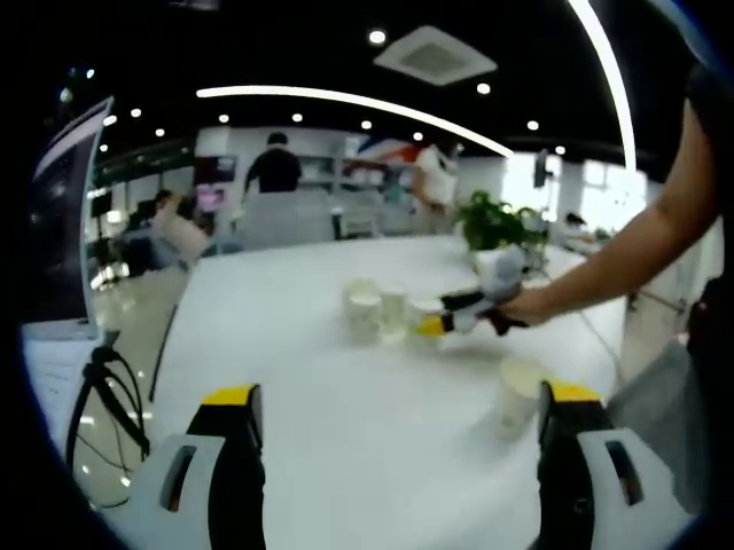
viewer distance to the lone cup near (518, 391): 21.1cm
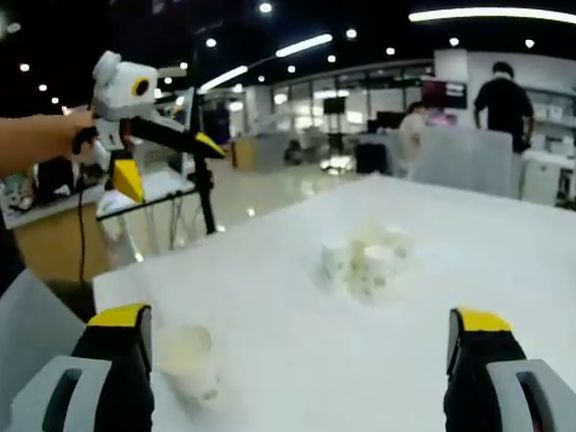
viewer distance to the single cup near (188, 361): 19.8cm
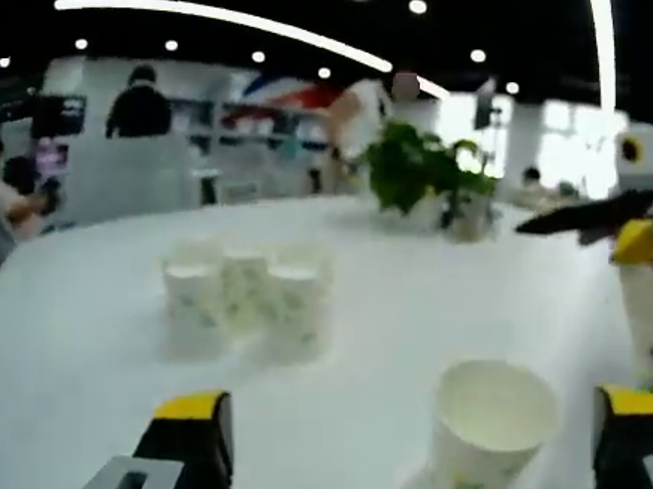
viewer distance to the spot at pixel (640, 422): 4.3cm
